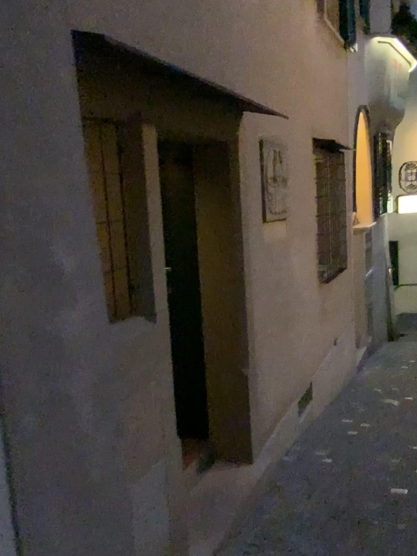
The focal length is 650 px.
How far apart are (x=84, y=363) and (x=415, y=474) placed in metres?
3.75

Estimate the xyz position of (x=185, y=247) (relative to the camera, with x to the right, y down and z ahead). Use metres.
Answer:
(-0.15, -0.20, 4.34)

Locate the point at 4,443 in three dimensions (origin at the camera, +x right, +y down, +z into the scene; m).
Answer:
(-0.41, 0.33, 1.28)

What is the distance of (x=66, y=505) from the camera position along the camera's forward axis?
145 cm

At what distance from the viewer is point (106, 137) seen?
277 centimetres

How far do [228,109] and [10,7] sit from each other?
8.00 feet

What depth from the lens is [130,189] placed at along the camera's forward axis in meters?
2.82

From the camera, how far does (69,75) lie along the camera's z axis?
1.60 metres

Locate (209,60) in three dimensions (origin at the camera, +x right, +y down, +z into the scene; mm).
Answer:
(7, -1230, 3738)

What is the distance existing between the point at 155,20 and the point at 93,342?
1.95 metres

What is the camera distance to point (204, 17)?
12.1 ft

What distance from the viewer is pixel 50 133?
58.6 inches

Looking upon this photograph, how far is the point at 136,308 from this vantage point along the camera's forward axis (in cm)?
283

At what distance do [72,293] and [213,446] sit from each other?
10.1ft

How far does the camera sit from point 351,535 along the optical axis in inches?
140

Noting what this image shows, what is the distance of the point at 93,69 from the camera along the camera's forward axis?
7.98 ft

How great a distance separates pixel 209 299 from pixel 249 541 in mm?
1511

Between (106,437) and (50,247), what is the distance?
0.53 meters
